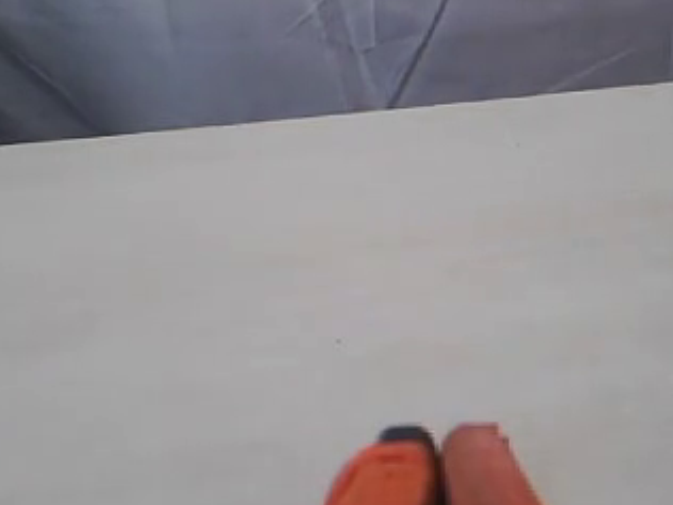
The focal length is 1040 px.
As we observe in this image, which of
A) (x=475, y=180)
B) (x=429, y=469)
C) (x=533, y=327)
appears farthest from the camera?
(x=475, y=180)

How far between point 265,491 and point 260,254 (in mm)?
175

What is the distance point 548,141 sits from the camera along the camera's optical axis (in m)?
0.643

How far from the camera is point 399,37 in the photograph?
0.825 meters

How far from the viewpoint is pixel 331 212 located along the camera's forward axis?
0.582 metres

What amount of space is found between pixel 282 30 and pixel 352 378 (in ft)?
1.436

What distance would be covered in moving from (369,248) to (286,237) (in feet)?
0.155

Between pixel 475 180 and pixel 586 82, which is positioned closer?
pixel 475 180

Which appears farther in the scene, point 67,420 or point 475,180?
point 475,180

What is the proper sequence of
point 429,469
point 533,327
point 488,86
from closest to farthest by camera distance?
point 429,469 → point 533,327 → point 488,86

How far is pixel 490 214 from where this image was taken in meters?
0.567

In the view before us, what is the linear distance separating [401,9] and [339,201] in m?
0.276

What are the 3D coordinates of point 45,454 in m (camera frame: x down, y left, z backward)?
(0.078, 0.112, -0.425)

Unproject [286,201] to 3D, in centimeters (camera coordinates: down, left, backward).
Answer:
(-2.9, 2.8, -59.8)

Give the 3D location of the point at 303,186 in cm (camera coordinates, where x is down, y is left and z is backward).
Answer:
(-3.9, 1.9, -61.2)

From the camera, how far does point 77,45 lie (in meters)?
0.859

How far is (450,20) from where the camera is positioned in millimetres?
818

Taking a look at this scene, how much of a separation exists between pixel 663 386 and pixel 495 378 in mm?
70

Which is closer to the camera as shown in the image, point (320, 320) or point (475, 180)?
point (320, 320)

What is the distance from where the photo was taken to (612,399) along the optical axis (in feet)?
1.392

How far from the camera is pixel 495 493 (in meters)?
0.098

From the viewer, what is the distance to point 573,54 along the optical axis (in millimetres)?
837

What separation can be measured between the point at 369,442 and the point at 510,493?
0.320m
